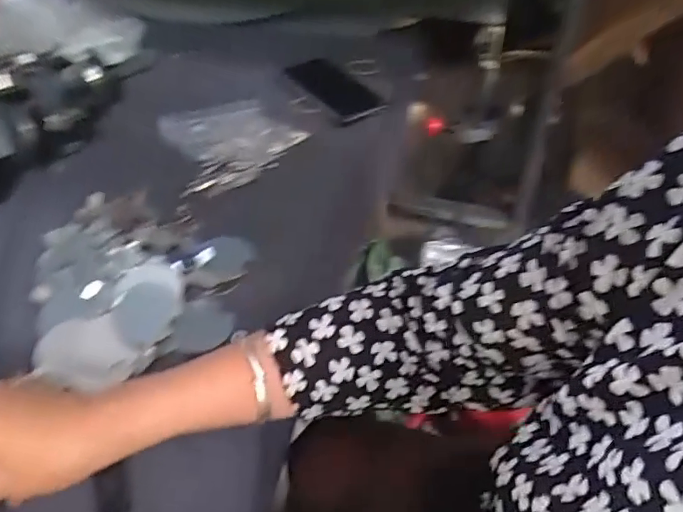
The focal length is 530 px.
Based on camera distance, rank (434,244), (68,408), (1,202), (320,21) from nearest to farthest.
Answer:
(68,408)
(1,202)
(320,21)
(434,244)

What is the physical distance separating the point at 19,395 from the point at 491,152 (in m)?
1.011

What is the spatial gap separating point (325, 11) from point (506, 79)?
601mm

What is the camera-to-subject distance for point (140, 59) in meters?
0.750

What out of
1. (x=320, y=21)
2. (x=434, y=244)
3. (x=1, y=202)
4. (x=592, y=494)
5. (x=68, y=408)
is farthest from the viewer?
(x=434, y=244)

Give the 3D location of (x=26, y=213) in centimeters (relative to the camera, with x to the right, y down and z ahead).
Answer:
(-34.4, -4.6, 55.2)

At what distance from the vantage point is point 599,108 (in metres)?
0.888

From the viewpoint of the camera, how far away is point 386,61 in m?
0.943

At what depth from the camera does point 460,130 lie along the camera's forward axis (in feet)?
3.649

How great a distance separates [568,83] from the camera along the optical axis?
831 millimetres

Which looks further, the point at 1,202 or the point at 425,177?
the point at 425,177

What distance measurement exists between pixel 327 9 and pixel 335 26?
0.028 meters

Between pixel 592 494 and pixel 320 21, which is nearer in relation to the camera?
pixel 592 494

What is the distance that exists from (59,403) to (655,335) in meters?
0.310

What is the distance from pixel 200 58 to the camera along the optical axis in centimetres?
75.8

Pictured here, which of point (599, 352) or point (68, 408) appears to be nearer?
point (599, 352)

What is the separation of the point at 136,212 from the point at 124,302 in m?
0.114

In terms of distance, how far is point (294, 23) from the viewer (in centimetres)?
86.0

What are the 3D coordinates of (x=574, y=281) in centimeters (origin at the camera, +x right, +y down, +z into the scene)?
(11.2, 1.2, 26.1)

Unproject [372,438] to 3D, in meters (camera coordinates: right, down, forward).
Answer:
(0.027, 0.161, 0.466)

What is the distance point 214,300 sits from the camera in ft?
1.477

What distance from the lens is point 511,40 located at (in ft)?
3.889

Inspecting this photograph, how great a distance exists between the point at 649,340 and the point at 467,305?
101 millimetres
